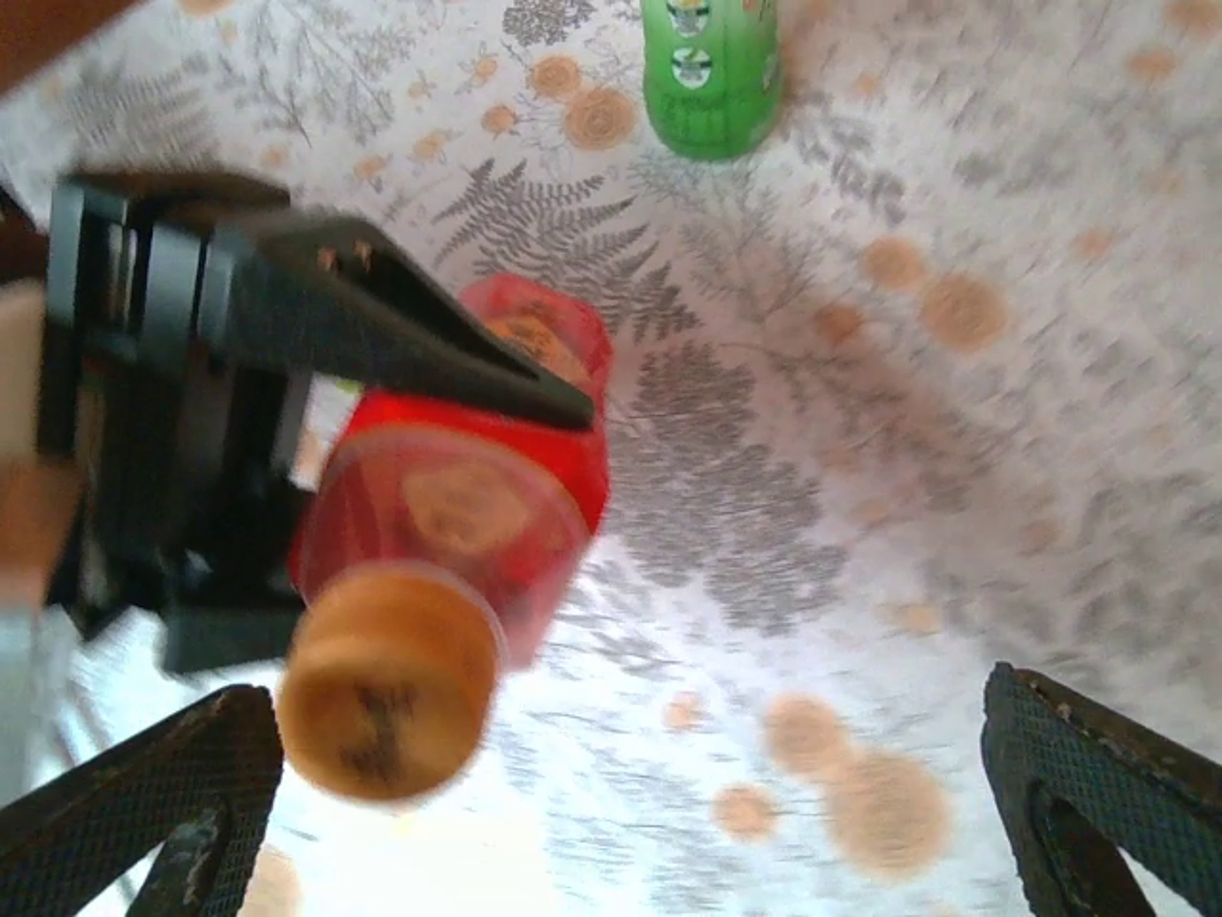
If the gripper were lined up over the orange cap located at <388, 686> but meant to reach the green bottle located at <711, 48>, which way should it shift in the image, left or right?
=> Right
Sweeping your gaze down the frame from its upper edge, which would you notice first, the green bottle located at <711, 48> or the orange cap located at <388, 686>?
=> The green bottle
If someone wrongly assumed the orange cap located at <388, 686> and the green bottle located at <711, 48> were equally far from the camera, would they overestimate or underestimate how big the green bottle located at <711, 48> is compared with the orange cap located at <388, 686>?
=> Underestimate
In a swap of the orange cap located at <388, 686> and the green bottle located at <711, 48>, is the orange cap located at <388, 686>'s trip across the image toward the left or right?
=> Right
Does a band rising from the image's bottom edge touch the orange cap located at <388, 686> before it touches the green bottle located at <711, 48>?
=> Yes
